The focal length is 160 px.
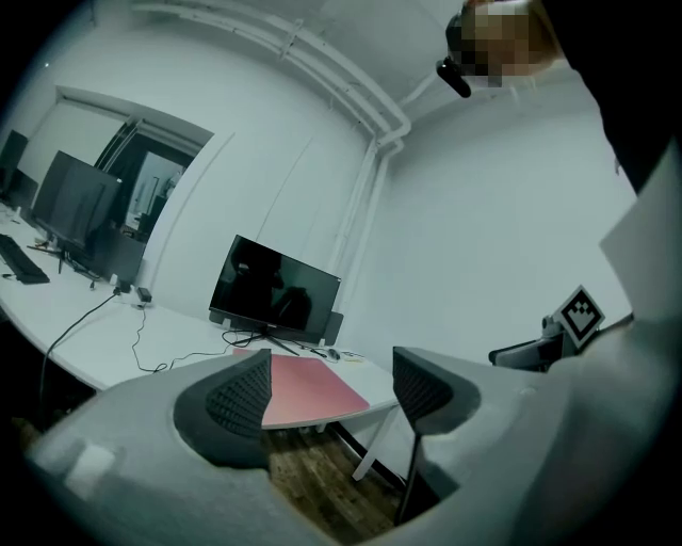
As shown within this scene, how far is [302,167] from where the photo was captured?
3.498ft

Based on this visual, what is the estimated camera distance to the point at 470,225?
35.71 inches

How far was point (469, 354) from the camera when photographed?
683mm

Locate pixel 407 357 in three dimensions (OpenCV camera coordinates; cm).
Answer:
(3.5, 4.4, 7.3)

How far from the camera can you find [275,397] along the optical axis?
1.282ft

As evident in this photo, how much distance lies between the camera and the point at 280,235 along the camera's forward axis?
1.004 metres

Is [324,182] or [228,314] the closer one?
[228,314]

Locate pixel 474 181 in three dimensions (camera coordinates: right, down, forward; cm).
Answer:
(105.1, -69.5, 93.9)

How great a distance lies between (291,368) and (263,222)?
2.746 ft

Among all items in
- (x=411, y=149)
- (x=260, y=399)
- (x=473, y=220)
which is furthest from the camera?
(x=411, y=149)

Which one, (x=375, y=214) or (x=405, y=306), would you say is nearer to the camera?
(x=405, y=306)

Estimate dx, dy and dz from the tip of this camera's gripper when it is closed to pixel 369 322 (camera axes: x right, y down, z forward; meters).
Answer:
(0.240, 0.378, 1.188)

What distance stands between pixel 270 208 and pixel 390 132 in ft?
4.649

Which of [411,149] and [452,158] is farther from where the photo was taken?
[411,149]

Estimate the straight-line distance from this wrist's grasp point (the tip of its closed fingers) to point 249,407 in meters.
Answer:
0.074

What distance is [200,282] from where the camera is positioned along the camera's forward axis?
72.9 cm

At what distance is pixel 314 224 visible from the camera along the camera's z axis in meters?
1.145

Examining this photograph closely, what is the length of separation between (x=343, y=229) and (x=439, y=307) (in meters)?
0.862

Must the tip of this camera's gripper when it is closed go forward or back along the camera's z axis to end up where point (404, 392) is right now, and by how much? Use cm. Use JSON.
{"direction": "back", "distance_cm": 3.8}

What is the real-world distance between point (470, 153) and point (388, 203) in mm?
949

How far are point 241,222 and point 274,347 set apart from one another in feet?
2.422

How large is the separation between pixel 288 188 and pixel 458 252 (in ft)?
4.054

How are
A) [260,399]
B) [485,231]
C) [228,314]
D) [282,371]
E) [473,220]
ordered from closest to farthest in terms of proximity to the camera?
[260,399] < [282,371] < [228,314] < [485,231] < [473,220]

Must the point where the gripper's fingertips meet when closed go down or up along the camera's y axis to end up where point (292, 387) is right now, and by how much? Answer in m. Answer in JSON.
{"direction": "down", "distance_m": 0.350}

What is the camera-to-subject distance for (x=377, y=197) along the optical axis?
1439mm

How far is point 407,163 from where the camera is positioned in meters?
1.612

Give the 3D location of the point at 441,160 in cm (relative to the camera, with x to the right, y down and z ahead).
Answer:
(100.1, -108.6, 124.1)
